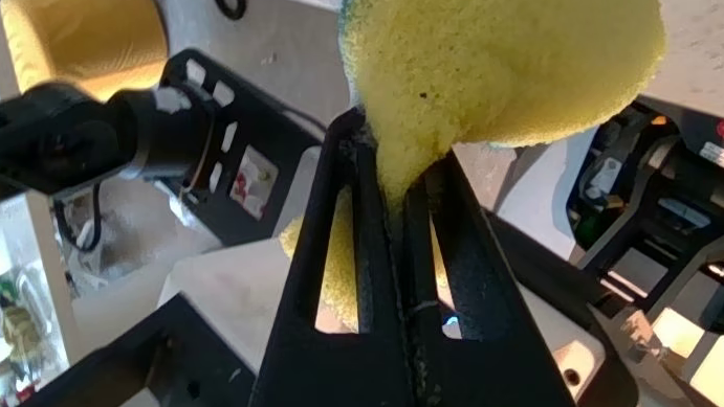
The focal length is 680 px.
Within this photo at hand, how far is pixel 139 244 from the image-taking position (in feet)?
11.292

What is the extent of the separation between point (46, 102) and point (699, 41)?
0.483 metres

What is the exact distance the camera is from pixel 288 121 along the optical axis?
61.0cm

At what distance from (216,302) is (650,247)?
838 millimetres

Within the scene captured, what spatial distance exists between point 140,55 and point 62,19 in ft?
0.969

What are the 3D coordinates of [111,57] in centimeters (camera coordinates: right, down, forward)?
(-85.6, -49.9, 223.1)

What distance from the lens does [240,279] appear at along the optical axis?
14.21 inches

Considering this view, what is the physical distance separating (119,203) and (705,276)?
2969 mm

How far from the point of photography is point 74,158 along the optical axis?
1.840 ft

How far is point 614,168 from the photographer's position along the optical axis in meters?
1.102

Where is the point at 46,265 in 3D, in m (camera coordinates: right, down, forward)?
(-0.672, 0.132, 1.408)

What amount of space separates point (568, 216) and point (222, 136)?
705 mm

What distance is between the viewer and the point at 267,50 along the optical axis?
2.001 metres

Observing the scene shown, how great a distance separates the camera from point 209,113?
65.2 centimetres

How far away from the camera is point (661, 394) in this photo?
1.429 ft

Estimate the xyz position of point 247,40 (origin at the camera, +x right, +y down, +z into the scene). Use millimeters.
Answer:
(-358, -508, 2062)

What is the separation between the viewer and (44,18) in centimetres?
207.0

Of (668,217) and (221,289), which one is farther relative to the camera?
(668,217)

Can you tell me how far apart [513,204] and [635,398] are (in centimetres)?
82.6
